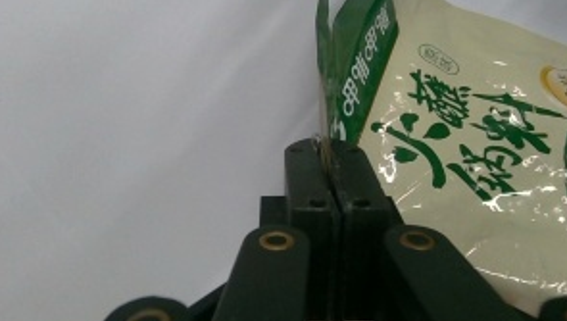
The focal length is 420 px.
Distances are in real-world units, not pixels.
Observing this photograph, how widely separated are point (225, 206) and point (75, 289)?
0.164 ft

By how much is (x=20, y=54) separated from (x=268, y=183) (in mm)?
103

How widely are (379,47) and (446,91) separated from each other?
0.030m

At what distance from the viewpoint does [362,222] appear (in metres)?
0.080

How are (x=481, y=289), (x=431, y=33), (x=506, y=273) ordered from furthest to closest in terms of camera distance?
(x=431, y=33) > (x=506, y=273) > (x=481, y=289)

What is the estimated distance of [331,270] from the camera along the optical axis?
83 millimetres

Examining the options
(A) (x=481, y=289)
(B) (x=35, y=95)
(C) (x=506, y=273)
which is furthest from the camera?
(B) (x=35, y=95)

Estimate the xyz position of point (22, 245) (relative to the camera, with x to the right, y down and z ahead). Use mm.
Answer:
(-80, 26, 126)

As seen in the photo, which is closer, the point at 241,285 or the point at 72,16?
the point at 241,285

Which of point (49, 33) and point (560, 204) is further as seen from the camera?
point (49, 33)

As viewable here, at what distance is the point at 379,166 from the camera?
137 mm

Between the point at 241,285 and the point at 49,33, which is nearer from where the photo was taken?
the point at 241,285

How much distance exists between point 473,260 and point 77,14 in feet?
0.538

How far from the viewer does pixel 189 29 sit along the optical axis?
16.0 cm

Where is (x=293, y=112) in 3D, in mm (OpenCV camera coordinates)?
(3, -17, 150)

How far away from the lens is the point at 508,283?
4.69 inches

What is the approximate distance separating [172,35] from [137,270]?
3.44 inches

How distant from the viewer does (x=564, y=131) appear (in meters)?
0.141

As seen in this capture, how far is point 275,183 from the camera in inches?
5.50

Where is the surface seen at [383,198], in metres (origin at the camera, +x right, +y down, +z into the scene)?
(0.020, 0.008, 0.084)

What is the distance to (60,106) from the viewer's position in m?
0.144

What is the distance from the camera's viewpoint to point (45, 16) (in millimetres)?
157

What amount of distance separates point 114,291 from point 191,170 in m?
0.043
